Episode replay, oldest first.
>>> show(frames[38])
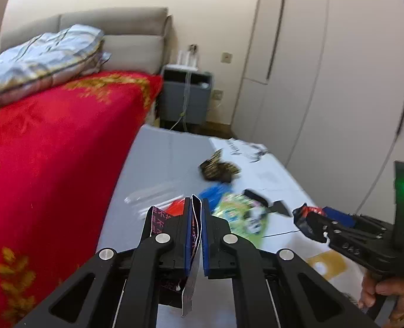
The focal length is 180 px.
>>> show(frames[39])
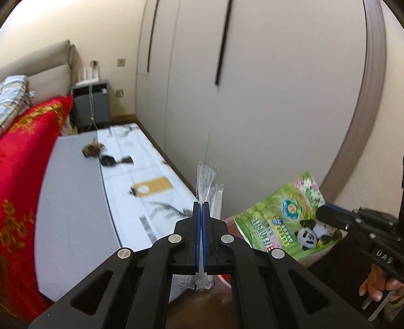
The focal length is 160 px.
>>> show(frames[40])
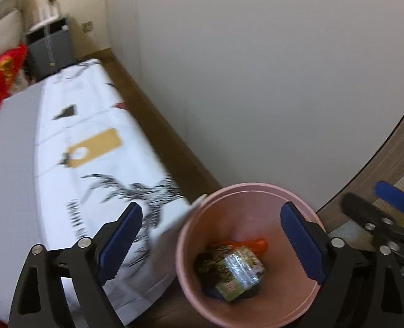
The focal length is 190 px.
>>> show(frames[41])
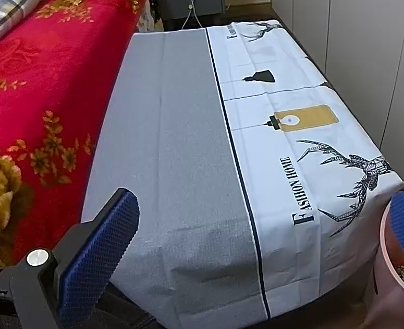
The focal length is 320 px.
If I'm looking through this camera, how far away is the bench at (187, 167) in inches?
About 20.0 in.
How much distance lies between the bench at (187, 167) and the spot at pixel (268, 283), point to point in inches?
About 8.4 in.
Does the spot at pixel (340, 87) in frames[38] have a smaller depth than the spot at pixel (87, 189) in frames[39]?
Nope.
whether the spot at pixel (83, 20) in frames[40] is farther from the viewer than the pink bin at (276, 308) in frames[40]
Yep.
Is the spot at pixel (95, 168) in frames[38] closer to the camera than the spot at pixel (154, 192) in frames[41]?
Yep.
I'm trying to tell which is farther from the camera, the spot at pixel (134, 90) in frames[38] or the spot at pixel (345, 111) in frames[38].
The spot at pixel (134, 90) in frames[38].
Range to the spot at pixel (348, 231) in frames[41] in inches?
About 16.6 in.
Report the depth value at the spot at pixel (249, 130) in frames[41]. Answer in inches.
About 21.6 in.
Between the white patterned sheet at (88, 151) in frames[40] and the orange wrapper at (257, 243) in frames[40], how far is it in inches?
About 16.5 in.
